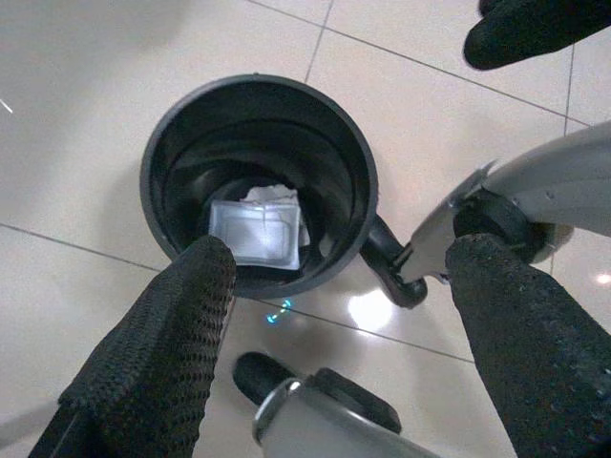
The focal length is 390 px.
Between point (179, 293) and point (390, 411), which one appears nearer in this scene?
point (179, 293)

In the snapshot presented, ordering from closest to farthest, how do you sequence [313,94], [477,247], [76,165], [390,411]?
[477,247] → [390,411] → [313,94] → [76,165]

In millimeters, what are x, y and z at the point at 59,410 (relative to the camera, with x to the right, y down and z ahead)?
(-38, 28, 59)

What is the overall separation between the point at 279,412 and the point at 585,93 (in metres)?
0.97

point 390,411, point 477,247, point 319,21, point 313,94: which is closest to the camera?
point 477,247

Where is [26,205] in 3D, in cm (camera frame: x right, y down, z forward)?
(-43.1, -3.3, 58.5)

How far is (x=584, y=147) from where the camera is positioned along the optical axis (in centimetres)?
26.8

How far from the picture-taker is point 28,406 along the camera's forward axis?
518mm

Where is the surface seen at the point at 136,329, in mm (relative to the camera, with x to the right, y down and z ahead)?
(-29, 17, 65)

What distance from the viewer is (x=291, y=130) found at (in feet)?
1.66

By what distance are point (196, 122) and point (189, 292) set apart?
1.377ft

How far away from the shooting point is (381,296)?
0.64 meters

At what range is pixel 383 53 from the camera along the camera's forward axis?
0.77m

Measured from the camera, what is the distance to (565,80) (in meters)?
0.85

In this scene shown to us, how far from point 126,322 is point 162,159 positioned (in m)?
0.40

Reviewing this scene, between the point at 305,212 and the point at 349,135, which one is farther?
the point at 305,212

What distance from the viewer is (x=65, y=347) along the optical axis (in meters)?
0.55

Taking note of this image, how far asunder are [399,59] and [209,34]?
0.37m

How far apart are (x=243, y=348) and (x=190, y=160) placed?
29.1 centimetres

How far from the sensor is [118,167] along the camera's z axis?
24.40 inches

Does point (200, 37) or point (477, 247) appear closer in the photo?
point (477, 247)

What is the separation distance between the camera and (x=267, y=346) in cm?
59.5

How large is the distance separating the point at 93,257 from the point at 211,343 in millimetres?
587
